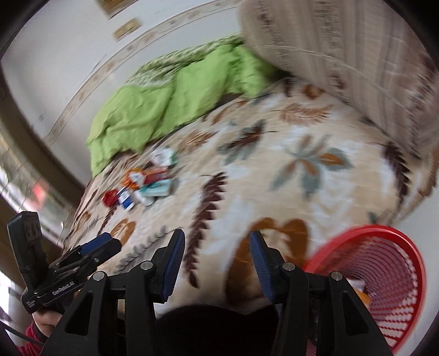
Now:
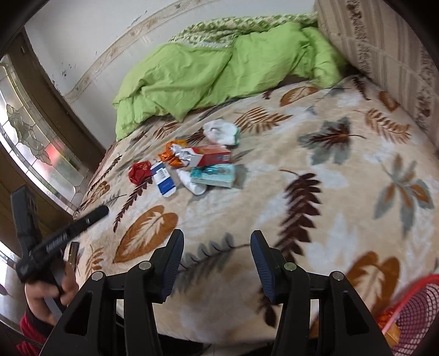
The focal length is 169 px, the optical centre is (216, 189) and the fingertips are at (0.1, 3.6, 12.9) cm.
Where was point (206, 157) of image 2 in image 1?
[148, 177]
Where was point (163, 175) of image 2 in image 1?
[125, 196]
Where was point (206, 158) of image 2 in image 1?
[148, 177]
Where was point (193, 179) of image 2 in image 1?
[141, 194]
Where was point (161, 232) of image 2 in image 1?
[125, 235]
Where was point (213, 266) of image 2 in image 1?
[155, 248]
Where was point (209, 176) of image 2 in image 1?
[151, 190]
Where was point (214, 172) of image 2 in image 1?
[155, 186]
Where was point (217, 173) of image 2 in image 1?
[157, 187]
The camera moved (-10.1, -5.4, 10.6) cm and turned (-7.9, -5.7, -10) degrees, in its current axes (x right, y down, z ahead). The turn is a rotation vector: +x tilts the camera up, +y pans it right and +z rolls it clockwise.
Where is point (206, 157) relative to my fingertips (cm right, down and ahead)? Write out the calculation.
In image 1: (148, 177)
Lens distortion: too large to triangulate
Depth ≈ 30.0 cm
Right of the camera = (x - centre x) * depth / focal length = (206 - 216) * 30.0 / 169 = -1.8 cm
Down from the camera = (y - centre y) * depth / focal length = (157 - 189) * 30.0 / 169 = -5.7 cm
From the fingertips = (right, down, depth) - fingertips = (-1.8, -5.7, 30.0) - (0.1, 3.6, 12.9) = (-1.9, -9.3, 17.1) cm
Would the fingertips close on that exact spot? no
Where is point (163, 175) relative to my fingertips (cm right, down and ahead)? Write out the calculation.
In image 1: (125, 196)
Lens distortion: too large to triangulate
Depth ≈ 35.7 cm
Right of the camera ≈ -11.6 cm
Down from the camera ≈ -2.9 cm
From the fingertips = (right, down, depth) - fingertips = (-11.6, -2.9, 35.7) - (0.1, 3.6, 12.9) = (-11.7, -6.5, 22.8) cm
Would the fingertips close on that exact spot? no
